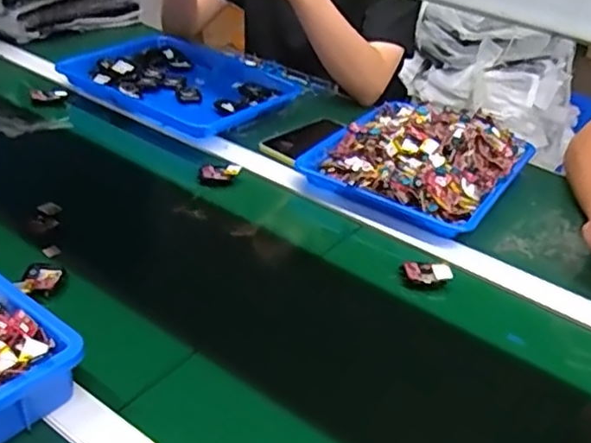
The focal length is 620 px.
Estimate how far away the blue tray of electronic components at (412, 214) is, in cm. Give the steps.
Opposite edges: (295, 169), (533, 151)
Physical size ≈ 33.1 cm
Size in the image = sqrt((533 - 295)^2 + (169 - 151)^2) = 239 px
Distance from the camera = focal length * physical size / size in the image = 620 * 33.1 / 239 = 85.9 cm
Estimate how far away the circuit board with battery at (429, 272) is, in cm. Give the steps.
Opposite edges: (400, 273), (453, 275)
Physical size ≈ 5.8 cm
Size in the image = sqrt((453 - 400)^2 + (275 - 273)^2) = 53 px
Distance from the camera = focal length * physical size / size in the image = 620 * 5.8 / 53 = 67.8 cm
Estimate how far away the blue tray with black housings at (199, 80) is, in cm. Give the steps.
Opposite edges: (56, 64), (303, 88)
Physical size ≈ 40.8 cm
Size in the image = sqrt((303 - 56)^2 + (88 - 64)^2) = 248 px
Distance from the camera = focal length * physical size / size in the image = 620 * 40.8 / 248 = 102.0 cm
